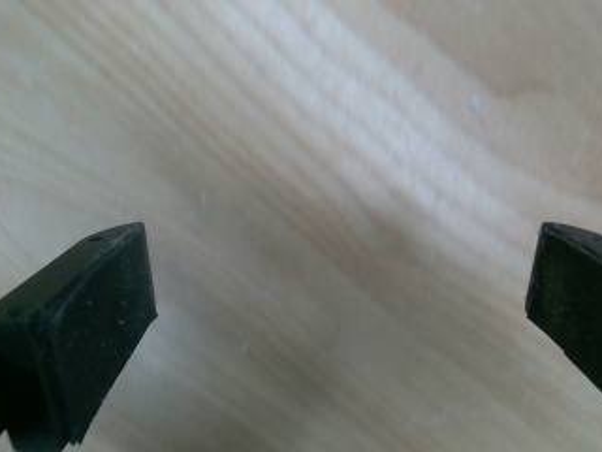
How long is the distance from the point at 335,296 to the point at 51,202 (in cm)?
8.6

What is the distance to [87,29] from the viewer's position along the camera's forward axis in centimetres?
11.0

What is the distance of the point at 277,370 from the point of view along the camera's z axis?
0.131 meters

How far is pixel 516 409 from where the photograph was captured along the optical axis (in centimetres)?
14.0

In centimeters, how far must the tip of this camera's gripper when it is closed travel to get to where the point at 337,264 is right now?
1.6

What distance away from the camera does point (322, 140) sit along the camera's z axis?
0.394 ft

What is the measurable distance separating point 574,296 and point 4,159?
0.142 m

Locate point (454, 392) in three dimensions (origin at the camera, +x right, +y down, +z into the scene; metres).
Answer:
(0.053, 0.057, 0.137)

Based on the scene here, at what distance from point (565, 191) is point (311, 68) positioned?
9.0 centimetres

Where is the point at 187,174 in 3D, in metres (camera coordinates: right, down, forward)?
(-0.032, -0.015, 0.119)

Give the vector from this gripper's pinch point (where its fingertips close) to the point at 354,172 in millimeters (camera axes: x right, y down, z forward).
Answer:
(3, -23, 11)

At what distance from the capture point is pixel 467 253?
130 millimetres

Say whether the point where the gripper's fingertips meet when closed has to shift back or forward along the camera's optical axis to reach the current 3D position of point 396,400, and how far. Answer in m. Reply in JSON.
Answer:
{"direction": "forward", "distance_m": 0.024}

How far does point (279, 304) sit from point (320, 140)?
0.168 ft

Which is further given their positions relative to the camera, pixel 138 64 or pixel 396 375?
pixel 396 375

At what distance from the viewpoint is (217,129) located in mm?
117

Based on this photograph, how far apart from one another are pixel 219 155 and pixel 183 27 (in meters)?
0.036

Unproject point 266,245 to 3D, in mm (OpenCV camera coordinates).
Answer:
(-10, 6, 124)

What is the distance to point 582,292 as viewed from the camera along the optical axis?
73 mm

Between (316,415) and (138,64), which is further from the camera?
(316,415)

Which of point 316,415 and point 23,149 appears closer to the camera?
point 23,149

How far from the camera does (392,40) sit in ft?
0.385

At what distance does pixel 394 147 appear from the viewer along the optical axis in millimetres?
123

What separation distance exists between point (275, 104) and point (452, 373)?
105 mm

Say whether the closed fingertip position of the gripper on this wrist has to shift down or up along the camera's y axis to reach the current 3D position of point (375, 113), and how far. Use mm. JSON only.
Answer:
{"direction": "up", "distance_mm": 40}
